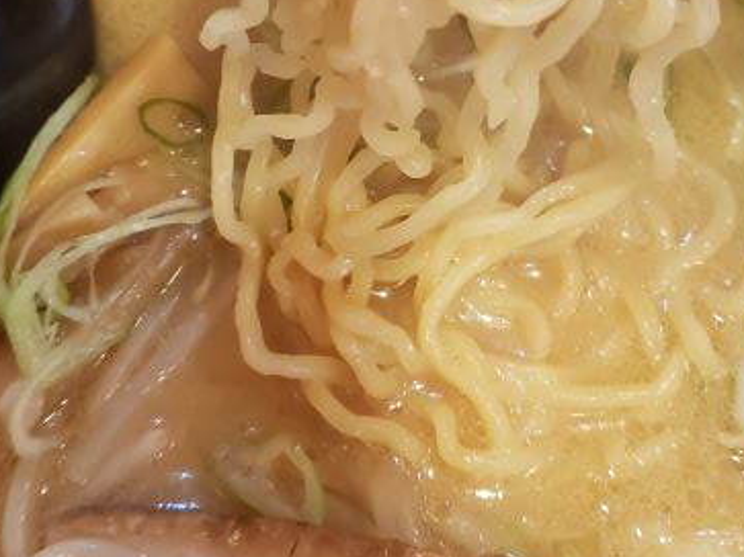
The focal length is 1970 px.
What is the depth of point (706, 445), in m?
0.291
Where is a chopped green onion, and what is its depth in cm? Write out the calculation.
Pixel: (44, 279)
Edge pixels: (27, 377), (93, 82)
Span in pixels = √((93 − 27)² + (377 − 82)²) = 302 px
Real span ≈ 4.3 cm
Depth = focal length × real span / span in pixels = 1970 × 4.3 / 302 = 28.0 cm
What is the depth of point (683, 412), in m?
0.294
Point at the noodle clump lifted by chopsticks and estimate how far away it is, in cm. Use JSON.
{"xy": [468, 64], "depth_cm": 28.2}
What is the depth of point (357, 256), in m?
0.278
